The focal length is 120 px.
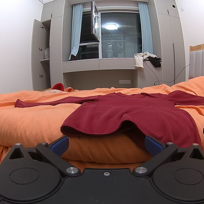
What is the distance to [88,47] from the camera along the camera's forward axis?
265.0 centimetres

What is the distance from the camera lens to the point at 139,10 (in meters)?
2.08

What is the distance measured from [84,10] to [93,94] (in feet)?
8.82

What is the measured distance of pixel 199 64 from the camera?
3.750ft

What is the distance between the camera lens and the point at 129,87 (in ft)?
8.42

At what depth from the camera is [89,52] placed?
8.821ft

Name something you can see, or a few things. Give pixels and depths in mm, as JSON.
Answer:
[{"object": "open door", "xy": [40, 56], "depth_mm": 2075}, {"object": "orange duvet", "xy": [19, 122], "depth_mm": 287}]

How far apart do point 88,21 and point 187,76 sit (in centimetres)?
255.3

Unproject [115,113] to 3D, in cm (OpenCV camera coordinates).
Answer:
(4.2, 3.7, 36.4)

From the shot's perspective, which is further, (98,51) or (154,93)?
(98,51)

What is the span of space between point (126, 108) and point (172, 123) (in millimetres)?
169

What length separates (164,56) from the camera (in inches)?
73.14

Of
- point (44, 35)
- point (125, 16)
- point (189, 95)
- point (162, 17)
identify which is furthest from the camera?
point (125, 16)

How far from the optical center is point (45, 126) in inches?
11.03

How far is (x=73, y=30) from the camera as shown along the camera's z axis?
2.25 meters

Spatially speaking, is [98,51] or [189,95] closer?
[189,95]

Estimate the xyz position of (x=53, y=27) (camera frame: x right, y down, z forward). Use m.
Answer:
(-0.988, -1.503, 1.876)

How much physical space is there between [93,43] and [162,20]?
1.65 m
